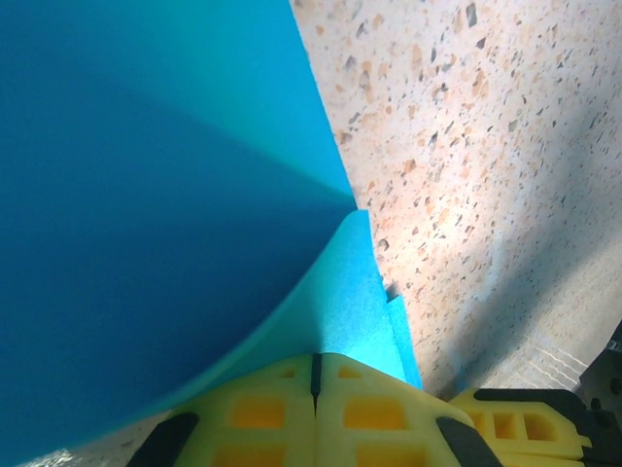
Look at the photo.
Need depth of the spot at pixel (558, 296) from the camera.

about 8.7 in

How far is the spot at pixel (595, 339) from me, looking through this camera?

about 15.9 in

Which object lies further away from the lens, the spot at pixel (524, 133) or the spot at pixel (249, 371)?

the spot at pixel (524, 133)

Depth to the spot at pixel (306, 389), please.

about 2.8 in

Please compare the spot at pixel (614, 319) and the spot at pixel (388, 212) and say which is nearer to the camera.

the spot at pixel (388, 212)

